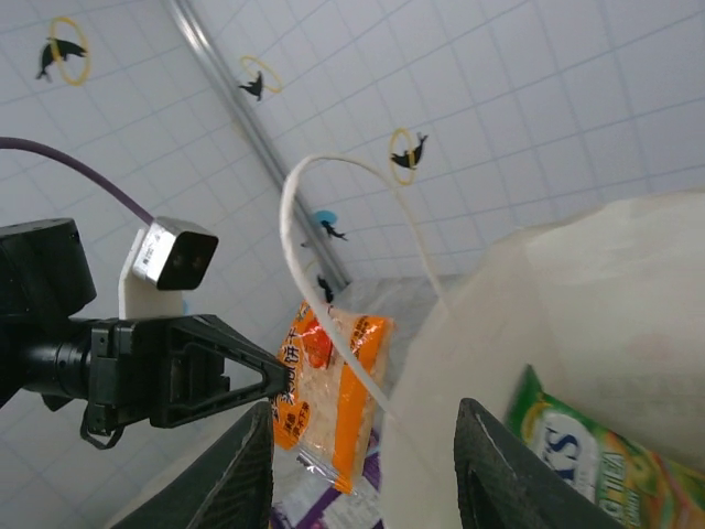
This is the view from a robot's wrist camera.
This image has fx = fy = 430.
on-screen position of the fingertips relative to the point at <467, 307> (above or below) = Below.
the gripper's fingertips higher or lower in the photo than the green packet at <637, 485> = Higher.
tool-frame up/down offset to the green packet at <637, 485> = Down: 14.1 cm.
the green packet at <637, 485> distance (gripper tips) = 22.8 cm.
